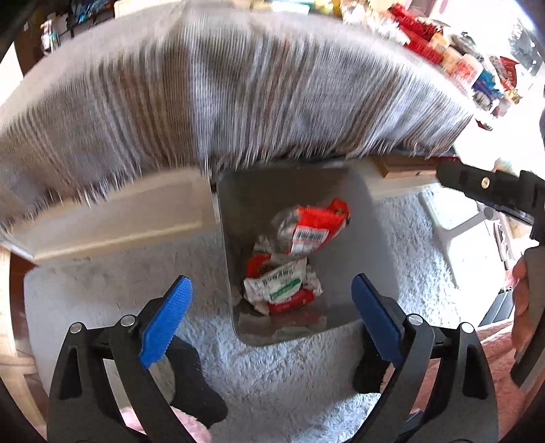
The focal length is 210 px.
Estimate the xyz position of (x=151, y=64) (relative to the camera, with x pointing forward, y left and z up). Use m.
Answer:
(0.095, 0.082, 0.105)

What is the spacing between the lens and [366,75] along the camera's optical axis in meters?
0.149

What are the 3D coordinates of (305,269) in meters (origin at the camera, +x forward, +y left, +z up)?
(0.383, -0.060, -0.093)

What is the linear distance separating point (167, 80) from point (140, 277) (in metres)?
0.398

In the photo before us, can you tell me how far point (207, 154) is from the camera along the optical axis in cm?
19.3

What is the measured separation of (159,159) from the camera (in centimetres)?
18.3

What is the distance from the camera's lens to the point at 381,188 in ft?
1.723

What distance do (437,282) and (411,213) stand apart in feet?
0.782

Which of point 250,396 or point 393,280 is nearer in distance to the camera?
point 393,280

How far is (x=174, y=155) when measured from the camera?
0.604ft

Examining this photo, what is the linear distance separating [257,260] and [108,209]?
10.45 inches

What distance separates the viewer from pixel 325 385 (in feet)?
1.107

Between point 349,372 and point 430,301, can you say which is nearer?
point 349,372

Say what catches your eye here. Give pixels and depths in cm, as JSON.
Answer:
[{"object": "grey cloth", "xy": [238, 89], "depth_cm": 13.9}, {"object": "grey bin", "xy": [368, 222], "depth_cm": 24.6}, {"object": "pale shaggy rug", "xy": [290, 382], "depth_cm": 33.4}, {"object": "blurred worktop", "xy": [204, 102], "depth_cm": 14.0}]

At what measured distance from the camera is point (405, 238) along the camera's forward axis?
1.703 ft

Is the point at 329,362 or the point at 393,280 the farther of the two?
the point at 329,362

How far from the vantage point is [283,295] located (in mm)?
363

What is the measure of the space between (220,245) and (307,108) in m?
0.326
